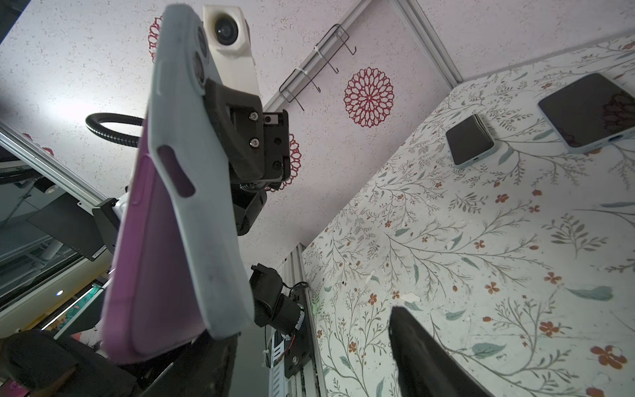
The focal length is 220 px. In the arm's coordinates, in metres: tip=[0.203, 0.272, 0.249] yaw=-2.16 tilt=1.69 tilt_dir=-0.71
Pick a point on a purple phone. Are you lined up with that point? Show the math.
Purple phone: pixel (148, 247)
Where the gripper would land if it went straight down: (313, 319)
Gap right in the picture ≈ -0.007 m
Gap up in the picture ≈ -0.014 m (measured in the arm's xy plane; from this camera angle, the point appears above the landing spot)
Picture right, in the arm's axes = (cos(yaw), sin(yaw)) = (cos(-2.16), sin(-2.16)) = (-0.556, -0.831)
Picture up, in the arm's axes = (-sin(yaw), cos(yaw)) = (0.831, -0.556)
Move = gap right * picture right + gap up * picture up = -0.007 * (-0.556, -0.831) + (-0.014) * (0.831, -0.556) = (-0.008, 0.014) m
Target = tip + move = (0.203, 0.272) + (-0.008, 0.014) = (0.195, 0.286) m
Distance to move = sqrt((-0.008)^2 + 0.014^2) = 0.016 m
Lined up (within 0.02 m)? 0.016 < 0.02, so yes
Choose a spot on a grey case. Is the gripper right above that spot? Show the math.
Grey case: pixel (209, 241)
Where the gripper would land if it went straight down: (313, 319)
Gap right in the picture ≈ 0.006 m (measured in the arm's xy plane; from this camera angle, the point appears left of the landing spot)
Gap up in the picture ≈ -0.012 m (measured in the arm's xy plane; from this camera angle, the point appears above the landing spot)
Picture right, in the arm's axes = (cos(yaw), sin(yaw)) = (cos(-2.16), sin(-2.16)) = (-0.556, -0.831)
Picture up, in the arm's axes = (-sin(yaw), cos(yaw)) = (0.831, -0.556)
Move = gap right * picture right + gap up * picture up = 0.006 * (-0.556, -0.831) + (-0.012) * (0.831, -0.556) = (-0.013, 0.002) m
Target = tip + move = (0.203, 0.272) + (-0.013, 0.002) = (0.190, 0.274) m
Distance to move = sqrt((-0.013)^2 + 0.002^2) = 0.013 m
Lined up (within 0.02 m)? 0.013 < 0.02, so yes
